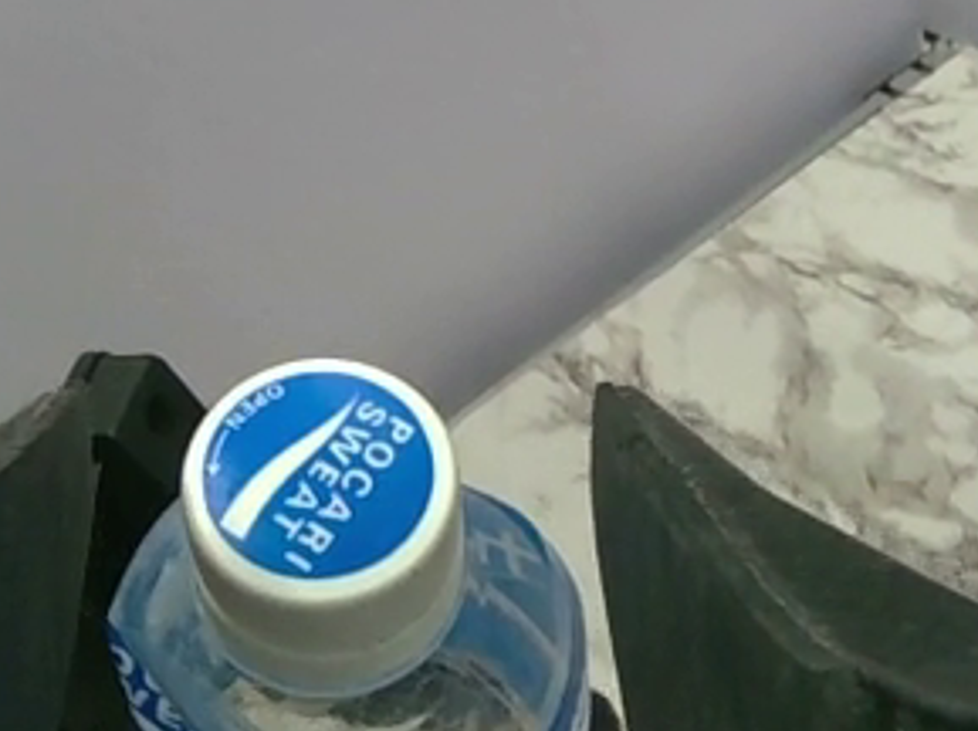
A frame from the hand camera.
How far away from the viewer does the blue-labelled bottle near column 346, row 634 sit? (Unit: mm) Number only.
145
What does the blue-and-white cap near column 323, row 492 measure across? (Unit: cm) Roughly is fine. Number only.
3
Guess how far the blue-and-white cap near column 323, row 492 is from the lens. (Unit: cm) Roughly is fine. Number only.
14
